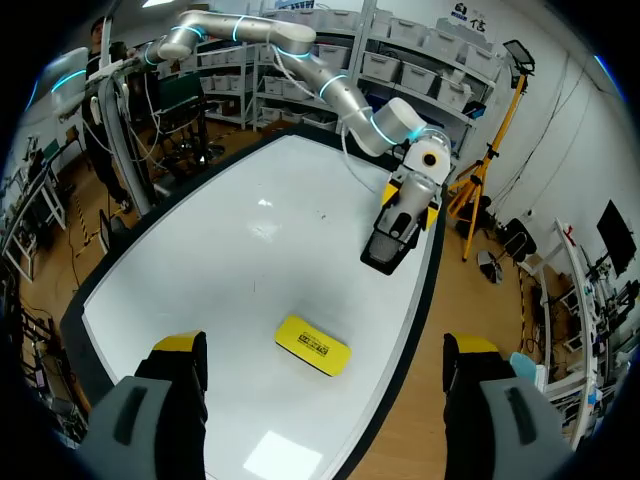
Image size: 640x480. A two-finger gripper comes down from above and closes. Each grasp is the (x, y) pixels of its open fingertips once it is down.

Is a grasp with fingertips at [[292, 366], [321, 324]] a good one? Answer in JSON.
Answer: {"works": true}

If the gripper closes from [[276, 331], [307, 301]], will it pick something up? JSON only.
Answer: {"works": false, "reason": "finger_hits_object"}

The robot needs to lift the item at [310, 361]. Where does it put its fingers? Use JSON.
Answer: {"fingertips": [[299, 367], [324, 329]]}

